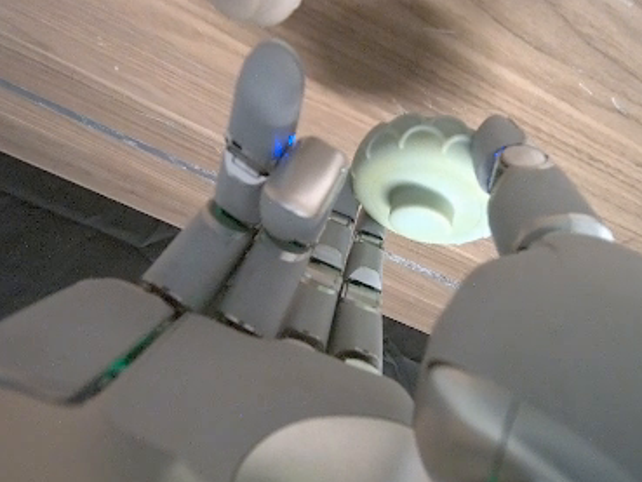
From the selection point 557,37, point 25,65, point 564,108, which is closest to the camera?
point 557,37

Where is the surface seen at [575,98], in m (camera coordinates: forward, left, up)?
(0.168, -0.112, 0.058)

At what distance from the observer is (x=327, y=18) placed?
18.0 cm

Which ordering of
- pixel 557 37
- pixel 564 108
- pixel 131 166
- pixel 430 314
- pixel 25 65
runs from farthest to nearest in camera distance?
1. pixel 430 314
2. pixel 131 166
3. pixel 25 65
4. pixel 564 108
5. pixel 557 37

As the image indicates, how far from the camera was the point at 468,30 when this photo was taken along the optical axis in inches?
6.28

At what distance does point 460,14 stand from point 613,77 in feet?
0.219

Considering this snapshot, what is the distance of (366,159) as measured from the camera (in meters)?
0.138

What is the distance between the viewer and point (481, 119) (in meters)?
0.199

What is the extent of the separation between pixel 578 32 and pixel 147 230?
589 mm

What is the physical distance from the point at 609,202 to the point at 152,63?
293 mm

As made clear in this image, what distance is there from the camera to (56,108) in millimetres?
375

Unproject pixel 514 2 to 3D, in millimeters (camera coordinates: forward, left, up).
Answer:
(144, -72, 82)

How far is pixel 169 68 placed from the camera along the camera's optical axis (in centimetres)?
25.8

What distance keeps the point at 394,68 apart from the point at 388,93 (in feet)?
0.052

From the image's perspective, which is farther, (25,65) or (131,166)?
(131,166)

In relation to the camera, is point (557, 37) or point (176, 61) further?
point (176, 61)

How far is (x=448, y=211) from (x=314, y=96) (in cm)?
12.8

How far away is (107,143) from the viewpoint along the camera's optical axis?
1.348 ft

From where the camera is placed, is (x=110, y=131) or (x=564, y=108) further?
(x=110, y=131)

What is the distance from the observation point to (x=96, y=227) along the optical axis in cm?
59.2

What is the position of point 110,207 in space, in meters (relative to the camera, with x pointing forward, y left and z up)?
(0.600, 0.317, 0.046)

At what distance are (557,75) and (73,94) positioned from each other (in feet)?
1.175

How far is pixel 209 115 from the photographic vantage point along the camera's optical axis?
290 mm
